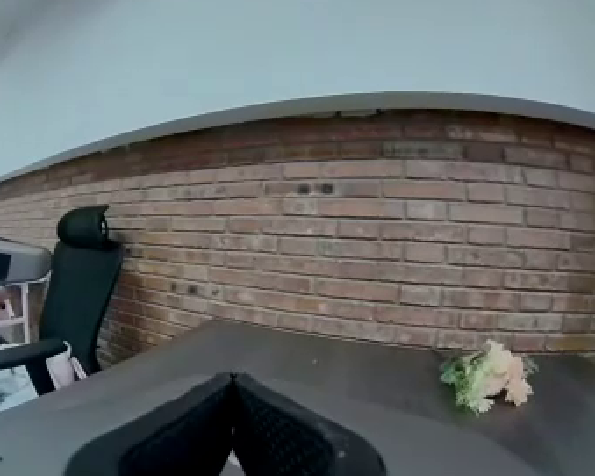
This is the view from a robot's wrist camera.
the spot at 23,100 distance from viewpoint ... 1059 mm
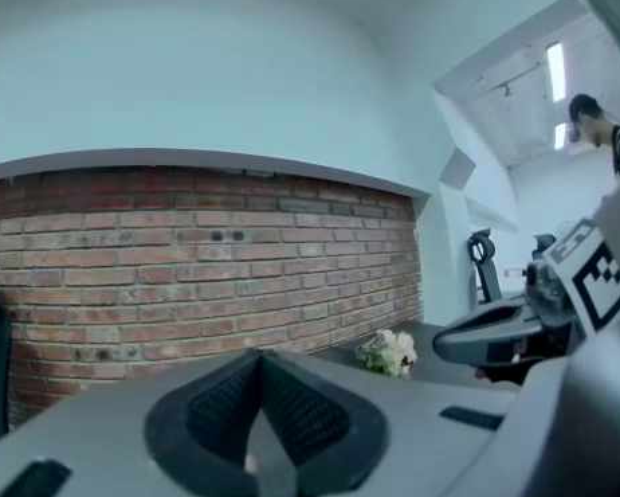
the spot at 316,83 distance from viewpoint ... 740 mm
